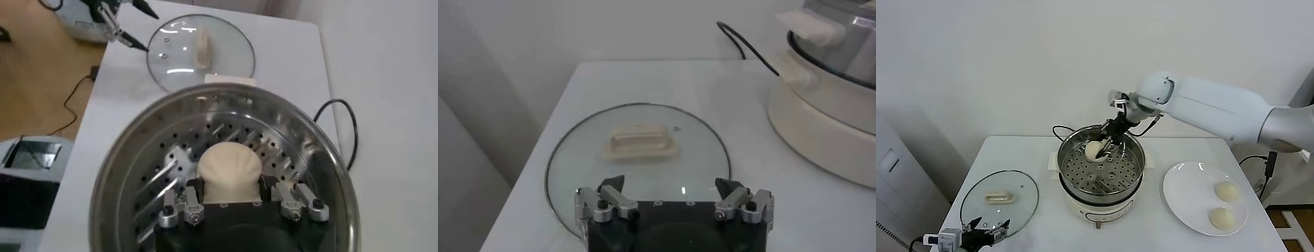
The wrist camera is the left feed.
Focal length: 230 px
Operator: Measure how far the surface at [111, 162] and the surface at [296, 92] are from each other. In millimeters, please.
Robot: 451
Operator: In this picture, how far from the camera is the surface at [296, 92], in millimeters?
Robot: 559
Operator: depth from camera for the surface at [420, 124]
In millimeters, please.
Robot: 335
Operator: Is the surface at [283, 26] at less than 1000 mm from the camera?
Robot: yes
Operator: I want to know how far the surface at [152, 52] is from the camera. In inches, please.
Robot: 22.6
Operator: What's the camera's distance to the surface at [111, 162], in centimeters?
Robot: 25.0
